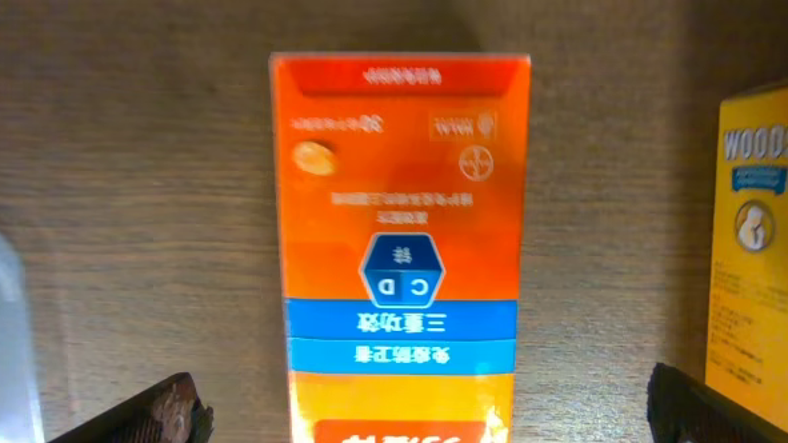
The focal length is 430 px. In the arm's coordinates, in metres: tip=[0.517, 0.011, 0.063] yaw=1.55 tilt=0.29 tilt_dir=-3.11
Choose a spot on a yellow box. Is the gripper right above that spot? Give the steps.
Yellow box: at (772, 304)
Where the gripper would land: (407, 347)
Gap right in the picture ≈ 0.110 m
Gap up in the picture ≈ 0.011 m
Picture right, in the arm's axes = (cos(yaw), sin(yaw)) = (cos(1.55), sin(1.55)) = (0.021, 1.000)
Picture up, in the arm's axes = (-sin(yaw), cos(yaw)) = (-1.000, 0.021)
Move = gap right · picture right + gap up · picture up = 0.110 · (0.021, 1.000) + 0.011 · (-1.000, 0.021) = (-0.009, 0.110) m
Target = tip + move = (0.517, 0.011) + (-0.009, 0.110) = (0.508, 0.121) m
Length of the move = √((-0.009)² + 0.110²) = 0.110 m
Lined up (within 0.02 m)? 0.110 ≥ 0.02, so no
